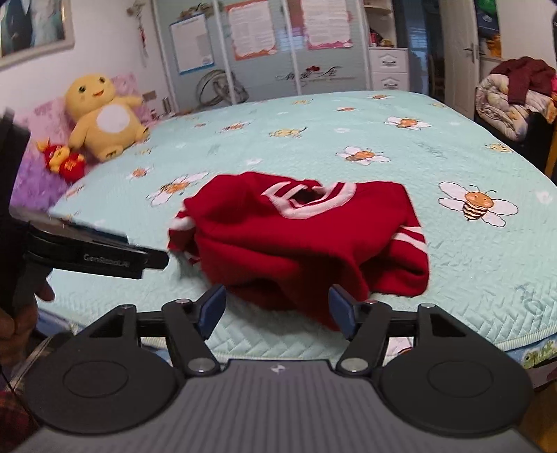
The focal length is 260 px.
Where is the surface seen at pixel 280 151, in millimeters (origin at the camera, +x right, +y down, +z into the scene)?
(-1, -229, 761)

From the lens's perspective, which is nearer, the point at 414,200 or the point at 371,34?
the point at 414,200

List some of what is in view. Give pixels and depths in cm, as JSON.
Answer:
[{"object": "yellow plush toy", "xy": [101, 115], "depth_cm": 114.6}, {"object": "small red toy", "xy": [64, 161], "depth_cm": 98.3}]

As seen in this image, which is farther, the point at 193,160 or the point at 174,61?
the point at 174,61

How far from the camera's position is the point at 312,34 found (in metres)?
1.917

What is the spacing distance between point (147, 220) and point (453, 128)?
41.53 inches

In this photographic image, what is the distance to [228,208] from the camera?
0.345m

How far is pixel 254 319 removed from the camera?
30.9 cm

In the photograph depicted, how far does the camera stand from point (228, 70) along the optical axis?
224.2 cm

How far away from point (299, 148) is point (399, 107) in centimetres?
68.0

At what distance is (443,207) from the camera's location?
42.5 cm

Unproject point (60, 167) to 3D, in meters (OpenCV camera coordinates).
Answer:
(-1.137, -0.310, 0.955)

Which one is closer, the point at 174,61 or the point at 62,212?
the point at 62,212

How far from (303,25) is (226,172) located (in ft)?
6.954

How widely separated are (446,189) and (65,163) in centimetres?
158.2

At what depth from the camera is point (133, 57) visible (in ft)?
5.735

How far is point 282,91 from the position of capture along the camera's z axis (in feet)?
7.676

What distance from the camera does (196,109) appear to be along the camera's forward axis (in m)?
2.518
